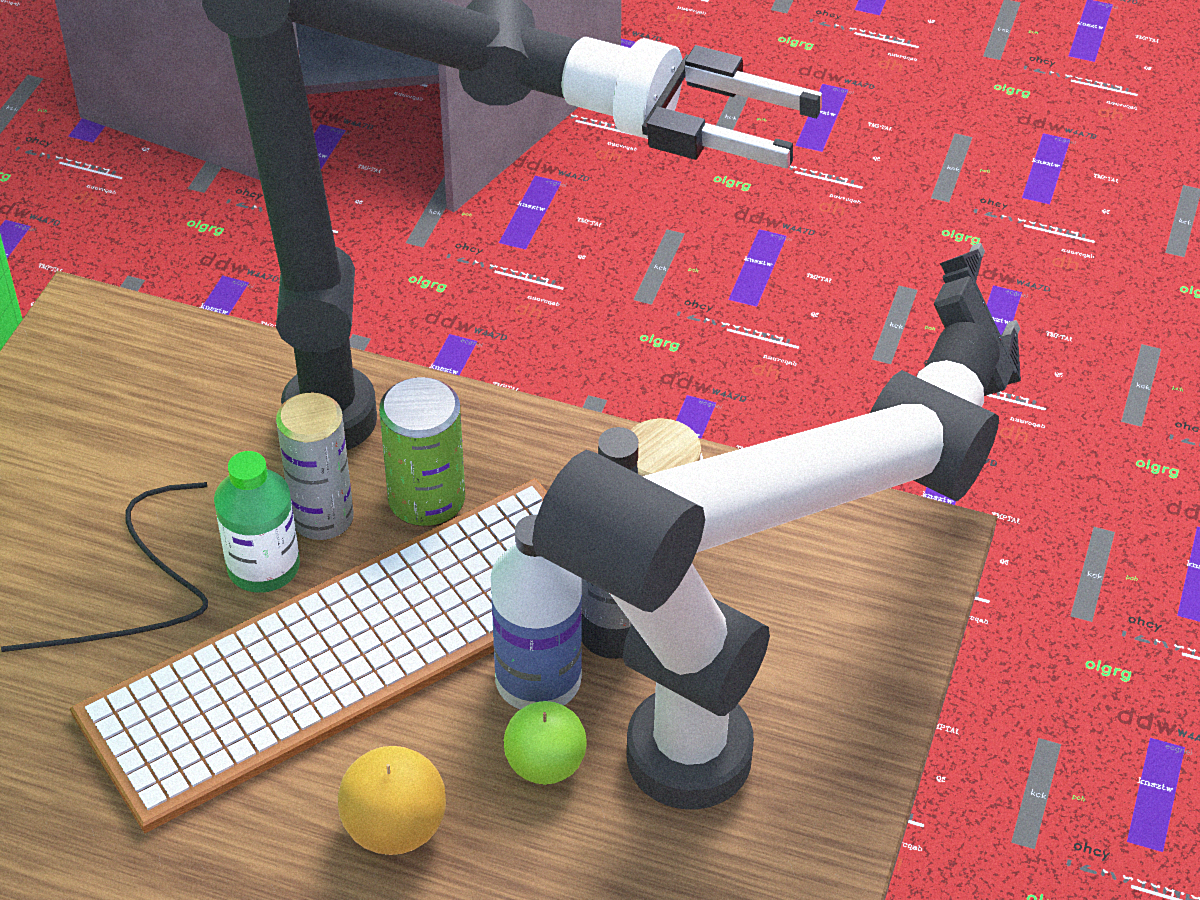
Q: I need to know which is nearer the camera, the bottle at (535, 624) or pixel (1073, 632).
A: The bottle at (535, 624).
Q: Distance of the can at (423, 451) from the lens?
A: Approximately 1.86m.
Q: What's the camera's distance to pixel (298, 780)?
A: Approximately 1.77m.
